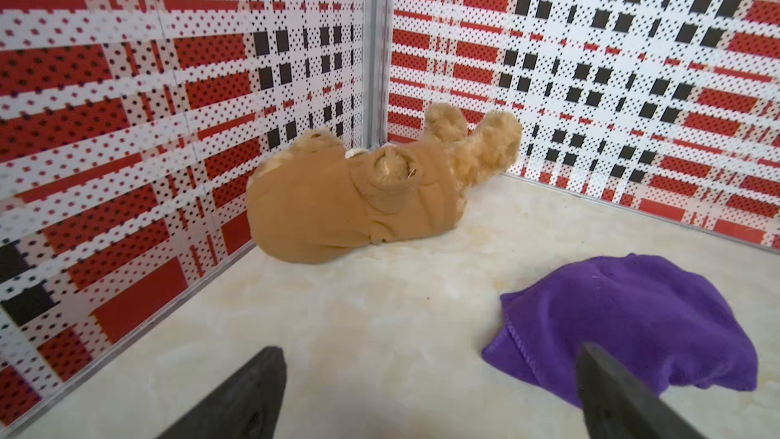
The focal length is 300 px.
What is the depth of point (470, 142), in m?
0.345
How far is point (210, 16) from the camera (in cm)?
27.2
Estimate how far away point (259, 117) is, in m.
0.352
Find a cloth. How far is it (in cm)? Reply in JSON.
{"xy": [639, 320], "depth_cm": 21.2}
